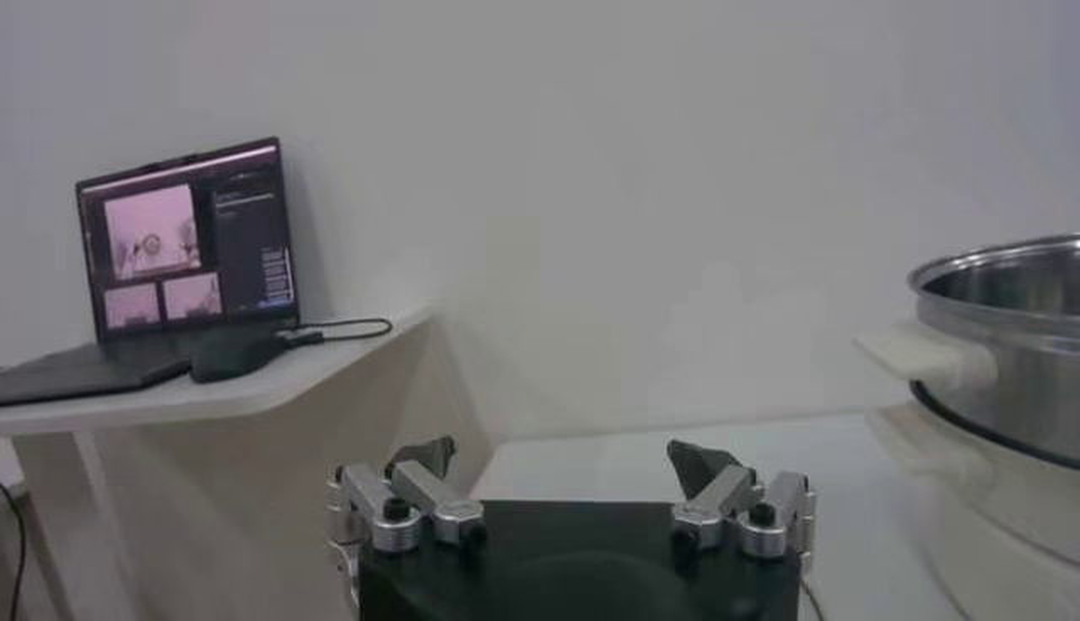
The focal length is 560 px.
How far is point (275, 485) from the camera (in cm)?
88.2
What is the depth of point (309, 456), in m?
0.859
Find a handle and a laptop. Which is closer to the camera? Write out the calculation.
Handle: at (917, 351), depth ≈ 31.2 cm
Laptop: at (181, 218), depth ≈ 79.4 cm
Compare the depths: 31.2 < 79.4
Closer to the camera: handle
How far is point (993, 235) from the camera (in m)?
0.617
